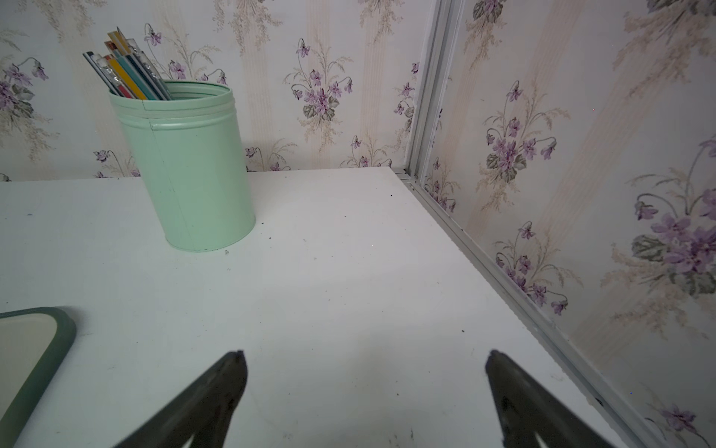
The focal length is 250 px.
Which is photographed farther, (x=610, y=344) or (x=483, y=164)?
(x=483, y=164)

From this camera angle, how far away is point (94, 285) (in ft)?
0.827

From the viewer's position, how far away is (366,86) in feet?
1.565

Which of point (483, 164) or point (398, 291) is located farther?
point (483, 164)

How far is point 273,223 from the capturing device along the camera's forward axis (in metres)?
0.357

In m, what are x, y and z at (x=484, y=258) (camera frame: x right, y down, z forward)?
(0.203, 0.052, 0.398)

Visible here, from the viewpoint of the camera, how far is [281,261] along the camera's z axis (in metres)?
0.302

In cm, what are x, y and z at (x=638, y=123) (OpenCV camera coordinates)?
(26.2, -8.7, 23.3)

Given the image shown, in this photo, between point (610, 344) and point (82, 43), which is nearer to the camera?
point (610, 344)

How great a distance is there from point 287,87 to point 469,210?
0.382 m

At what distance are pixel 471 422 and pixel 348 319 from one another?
0.406 ft

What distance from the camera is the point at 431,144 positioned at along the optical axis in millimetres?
531

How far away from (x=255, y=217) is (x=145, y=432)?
1.069ft

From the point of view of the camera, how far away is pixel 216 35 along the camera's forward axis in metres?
0.383

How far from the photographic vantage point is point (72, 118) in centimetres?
39.3

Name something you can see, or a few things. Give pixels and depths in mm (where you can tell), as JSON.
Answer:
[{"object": "mint green cup", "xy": [189, 166], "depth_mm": 249}, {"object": "board", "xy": [23, 341]}]

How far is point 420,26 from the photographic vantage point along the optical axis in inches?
17.65

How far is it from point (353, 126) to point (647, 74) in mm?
396
